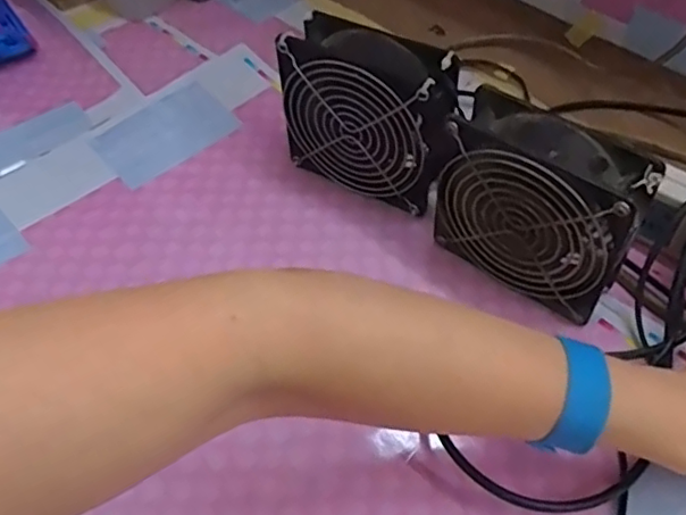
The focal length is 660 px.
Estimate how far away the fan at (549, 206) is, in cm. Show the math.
Edge pixels: (453, 124), (644, 215)
Real size ≈ 13.3 cm
Size in pixels = √((644 - 453)² + (215 - 124)²) = 212 px
Depth = focal length · real size / size in pixels = 660 · 13.3 / 212 = 41.4 cm
